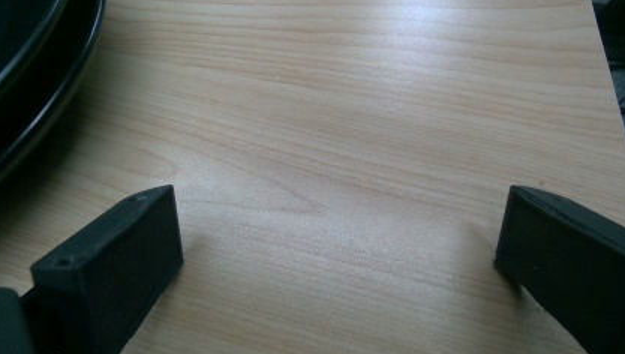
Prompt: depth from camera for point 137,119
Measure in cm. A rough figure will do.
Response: Around 12 cm.

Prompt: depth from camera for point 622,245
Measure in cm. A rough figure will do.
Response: Around 6 cm.

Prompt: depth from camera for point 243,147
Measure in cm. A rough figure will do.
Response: Around 12 cm.

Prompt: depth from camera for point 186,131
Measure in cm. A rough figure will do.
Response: Around 12 cm.

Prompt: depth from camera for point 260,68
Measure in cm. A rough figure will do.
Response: Around 14 cm.

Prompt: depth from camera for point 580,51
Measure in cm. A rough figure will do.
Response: Around 14 cm.

